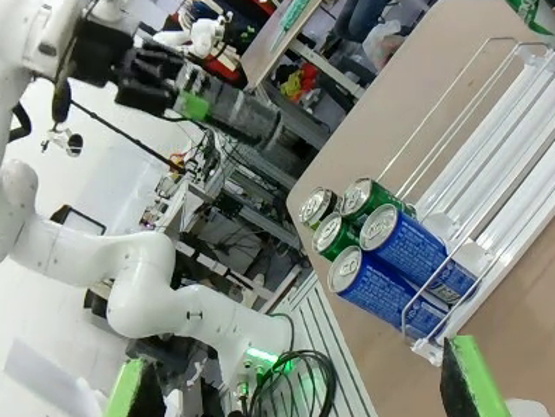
[request] Depth of the rack near [534, 142] from the viewer, in cm? Reply in plain English.
[reply] It's 54.4 cm away.
[request] What's the distance to point [375, 131] from the camera position, in cm? Reply in plain English.
[reply] About 94.8 cm.
[request] How far does point [30, 384] lie from the point of view of this shot, in cm? Reply in plain English.
[reply] It's about 92.9 cm away.
